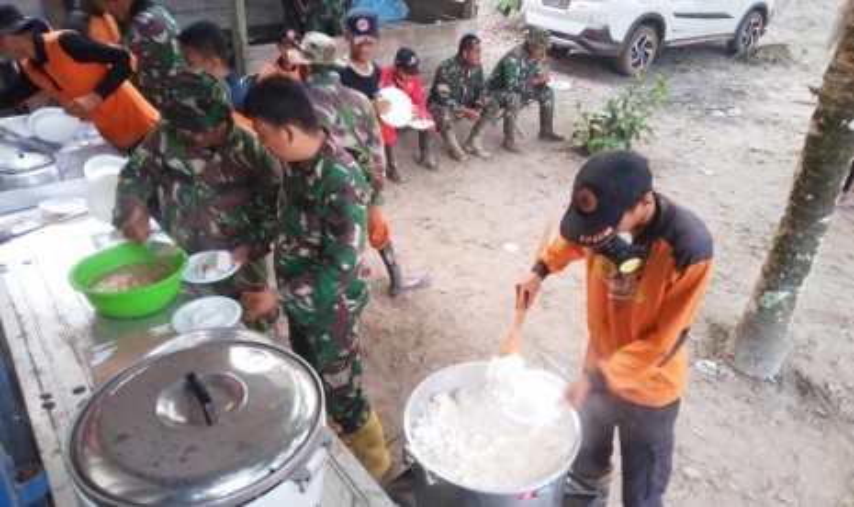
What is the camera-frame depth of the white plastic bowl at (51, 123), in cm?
350.0
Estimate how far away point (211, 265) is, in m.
2.375
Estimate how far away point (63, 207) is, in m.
2.822
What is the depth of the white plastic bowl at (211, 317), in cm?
207.0
